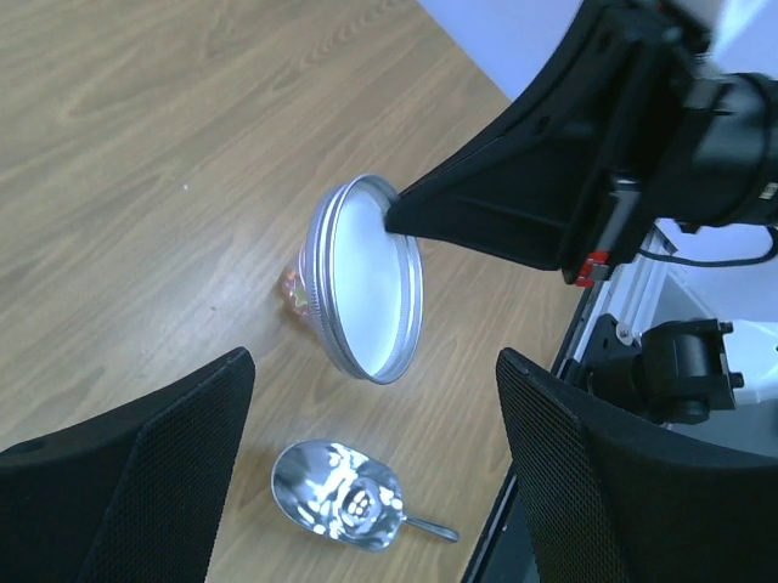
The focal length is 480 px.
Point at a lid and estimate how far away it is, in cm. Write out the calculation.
Location: (362, 270)
Edges: (362, 175), (362, 378)
Size in pixels = 378 − 175 = 203 px
True size ≈ 8.4 cm
Depth = focal length × true size ÷ size in pixels = 480 × 8.4 ÷ 203 = 19.9 cm
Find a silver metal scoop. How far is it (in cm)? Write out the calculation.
Location: (338, 492)
Edges: (346, 542), (384, 465)
Size in pixels = √((384 − 346)² + (542 − 465)²) = 86 px
True size ≈ 5.8 cm
Depth = focal length × true size ÷ size in pixels = 480 × 5.8 ÷ 86 = 32.4 cm
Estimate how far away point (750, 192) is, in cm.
17.6
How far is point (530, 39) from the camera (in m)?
0.603
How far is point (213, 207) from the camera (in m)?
0.385
